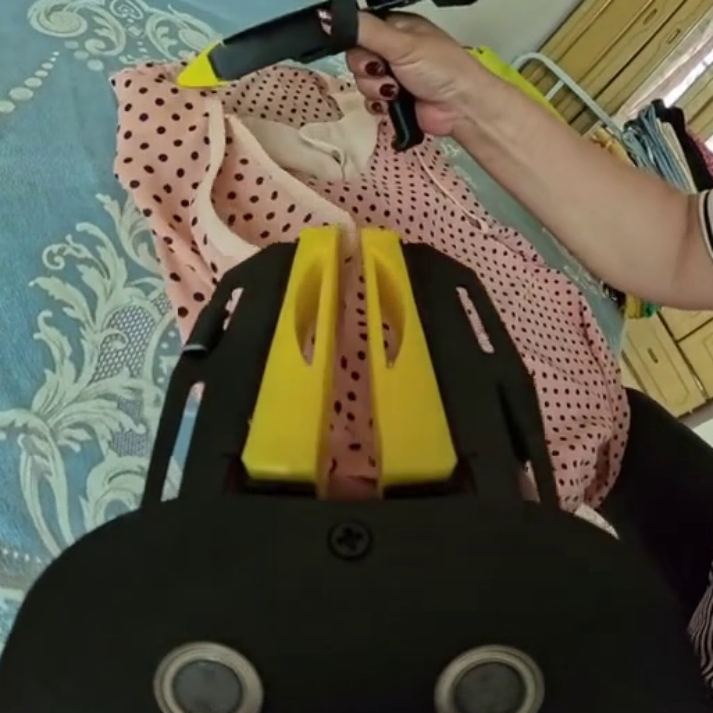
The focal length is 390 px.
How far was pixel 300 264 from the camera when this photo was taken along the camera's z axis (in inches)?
4.05

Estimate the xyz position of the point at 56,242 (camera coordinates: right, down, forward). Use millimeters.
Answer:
(-162, -50, 166)

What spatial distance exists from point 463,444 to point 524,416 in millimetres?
15

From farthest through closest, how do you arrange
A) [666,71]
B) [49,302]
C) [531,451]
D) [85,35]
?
1. [666,71]
2. [85,35]
3. [49,302]
4. [531,451]

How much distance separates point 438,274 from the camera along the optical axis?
0.337 ft

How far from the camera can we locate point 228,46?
0.170 m

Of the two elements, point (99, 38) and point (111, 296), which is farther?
point (99, 38)

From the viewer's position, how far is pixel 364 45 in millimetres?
182

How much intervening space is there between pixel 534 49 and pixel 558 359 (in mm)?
1611

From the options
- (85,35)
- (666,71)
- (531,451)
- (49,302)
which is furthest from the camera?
(666,71)

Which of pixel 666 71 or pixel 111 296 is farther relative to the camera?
pixel 666 71

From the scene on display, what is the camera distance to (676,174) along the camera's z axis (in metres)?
0.656

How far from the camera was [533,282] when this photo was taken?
1.440 ft

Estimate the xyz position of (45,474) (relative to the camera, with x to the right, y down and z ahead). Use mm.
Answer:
(-126, 58, 132)

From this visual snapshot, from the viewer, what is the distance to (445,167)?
0.452m

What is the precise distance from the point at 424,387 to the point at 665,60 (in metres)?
1.776

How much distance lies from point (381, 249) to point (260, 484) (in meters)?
0.072

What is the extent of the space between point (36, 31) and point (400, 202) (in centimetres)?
39.0

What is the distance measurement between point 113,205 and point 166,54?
0.208 metres

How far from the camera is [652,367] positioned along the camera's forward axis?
145.9 cm

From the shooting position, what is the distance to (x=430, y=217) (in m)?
0.375

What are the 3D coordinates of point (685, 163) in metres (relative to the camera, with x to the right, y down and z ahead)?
(0.785, -0.385, 0.638)

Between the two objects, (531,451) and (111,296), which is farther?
(111,296)
